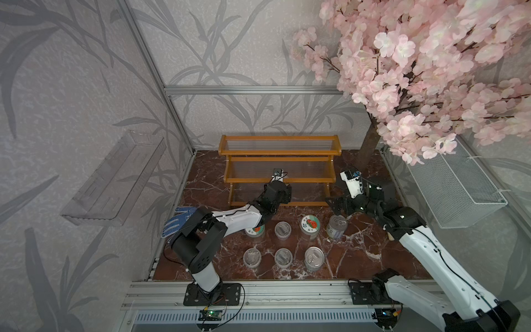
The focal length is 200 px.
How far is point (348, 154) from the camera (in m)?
1.21
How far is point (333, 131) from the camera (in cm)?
119.0
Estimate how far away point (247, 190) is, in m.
1.05
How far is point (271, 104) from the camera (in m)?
1.05
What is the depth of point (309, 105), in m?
1.06
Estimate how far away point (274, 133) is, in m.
1.19
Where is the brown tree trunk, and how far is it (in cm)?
(364, 157), 91.5 cm
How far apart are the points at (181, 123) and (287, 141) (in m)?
0.60
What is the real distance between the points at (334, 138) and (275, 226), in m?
0.45
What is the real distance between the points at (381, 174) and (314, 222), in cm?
52.3
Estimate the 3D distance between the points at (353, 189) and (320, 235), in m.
0.34
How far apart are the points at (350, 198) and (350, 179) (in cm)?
6.3
